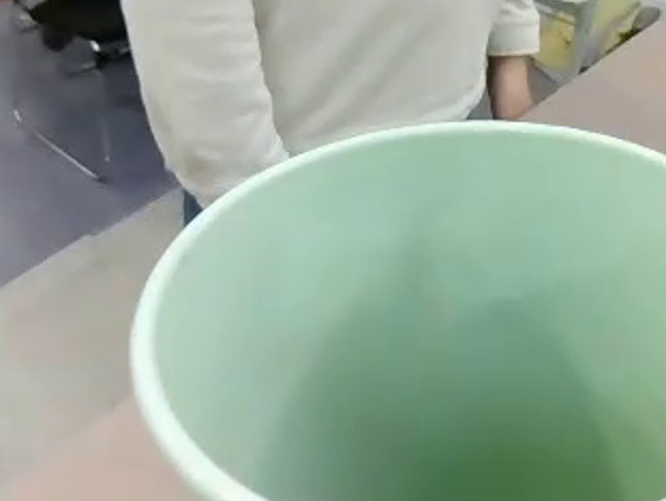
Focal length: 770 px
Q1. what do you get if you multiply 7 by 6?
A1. 7 times 6 is 42.

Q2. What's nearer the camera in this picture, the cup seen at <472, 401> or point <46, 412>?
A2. The cup seen at <472, 401>.

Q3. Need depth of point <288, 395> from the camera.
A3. That's 0.13 m.

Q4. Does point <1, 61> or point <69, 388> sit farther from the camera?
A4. Farther: point <1, 61>

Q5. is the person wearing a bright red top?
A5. no, the person's top is a cream or off-white colour.

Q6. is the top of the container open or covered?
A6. open, with no lid

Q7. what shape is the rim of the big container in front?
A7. the rim is round, and it looks like an oval from this angle.

